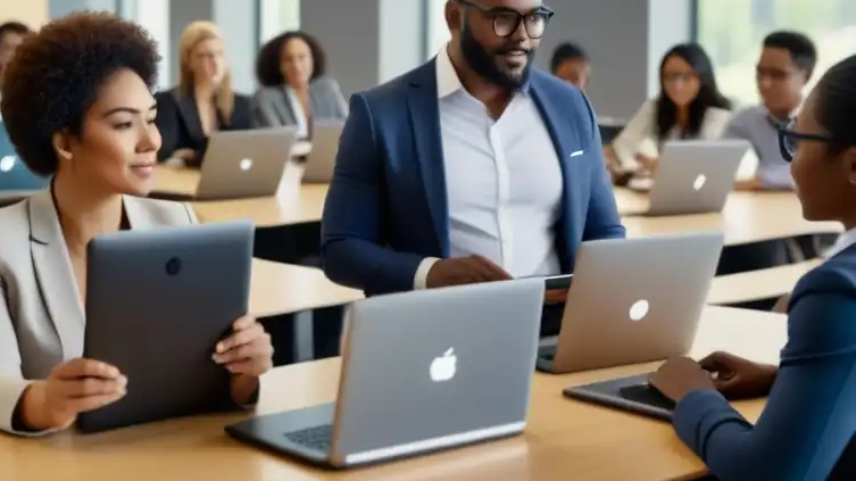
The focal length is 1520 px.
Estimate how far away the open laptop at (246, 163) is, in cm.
562.1
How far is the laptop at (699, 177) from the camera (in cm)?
515.6
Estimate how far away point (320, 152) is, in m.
6.113
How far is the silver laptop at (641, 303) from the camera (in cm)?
260.0
